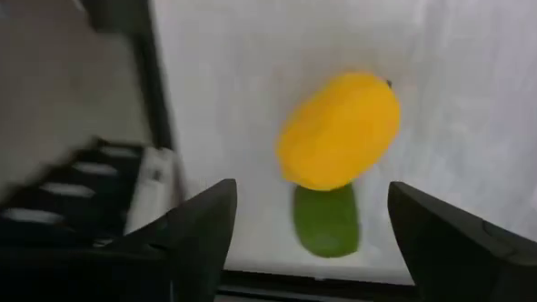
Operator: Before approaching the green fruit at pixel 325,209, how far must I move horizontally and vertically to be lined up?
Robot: right by 1.0 cm, down by 3.9 cm
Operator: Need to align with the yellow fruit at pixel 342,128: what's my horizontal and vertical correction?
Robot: right by 1.4 cm, up by 1.3 cm
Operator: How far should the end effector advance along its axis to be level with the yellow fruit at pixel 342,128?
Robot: 3.3 cm
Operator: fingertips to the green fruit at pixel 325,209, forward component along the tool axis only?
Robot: 4.5 cm
